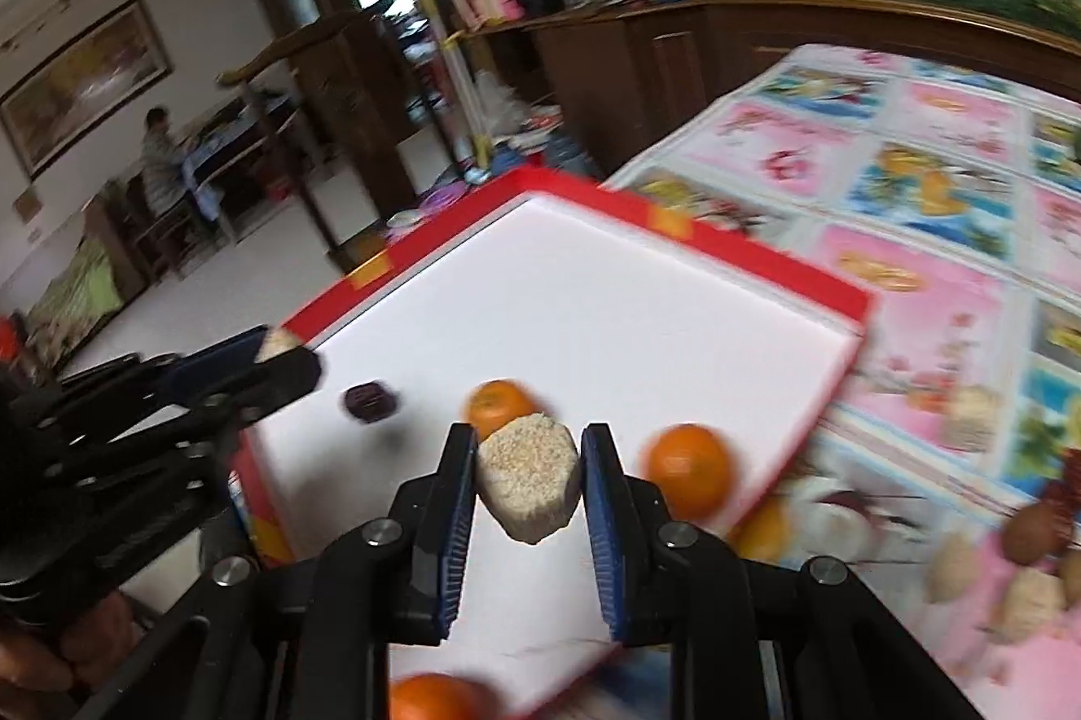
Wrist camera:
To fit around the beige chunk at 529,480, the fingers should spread 2.3 cm.
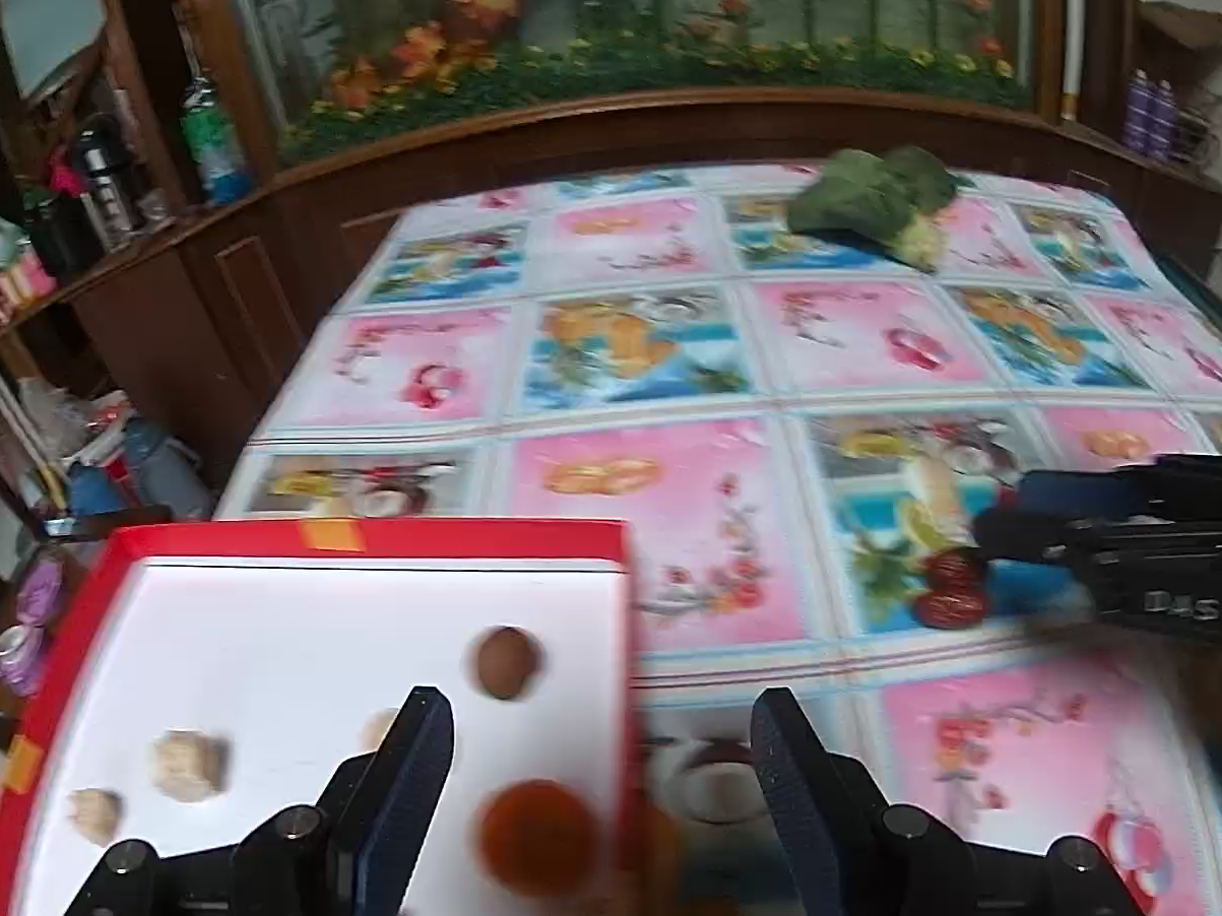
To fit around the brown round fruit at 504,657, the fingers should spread 2.2 cm.
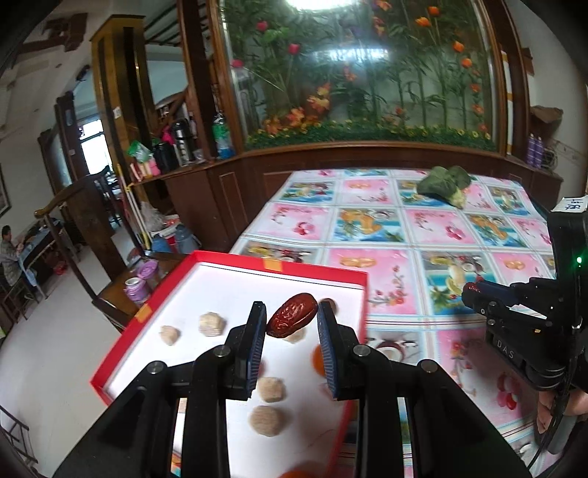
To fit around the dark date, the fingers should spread 1.6 cm.
